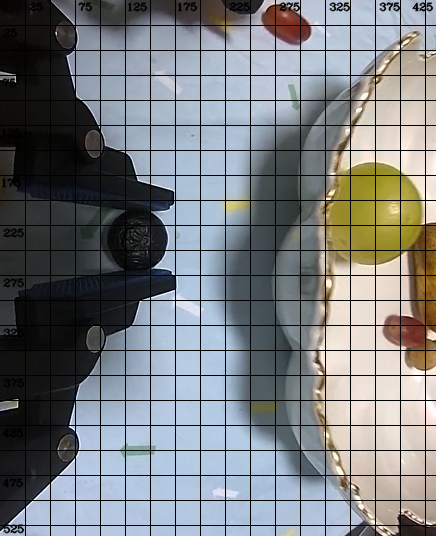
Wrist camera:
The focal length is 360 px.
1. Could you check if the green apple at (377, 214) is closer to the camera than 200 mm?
Yes
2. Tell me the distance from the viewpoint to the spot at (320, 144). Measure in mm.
118 mm
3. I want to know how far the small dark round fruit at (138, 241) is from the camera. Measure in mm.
113 mm
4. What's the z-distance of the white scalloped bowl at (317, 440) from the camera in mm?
105 mm
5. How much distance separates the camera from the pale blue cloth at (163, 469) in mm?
141 mm
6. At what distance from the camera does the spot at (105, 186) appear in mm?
85 mm
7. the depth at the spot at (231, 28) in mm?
156 mm
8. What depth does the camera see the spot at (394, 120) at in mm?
190 mm
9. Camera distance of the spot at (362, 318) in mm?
190 mm
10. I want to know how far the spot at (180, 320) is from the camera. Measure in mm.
148 mm
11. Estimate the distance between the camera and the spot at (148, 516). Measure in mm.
136 mm
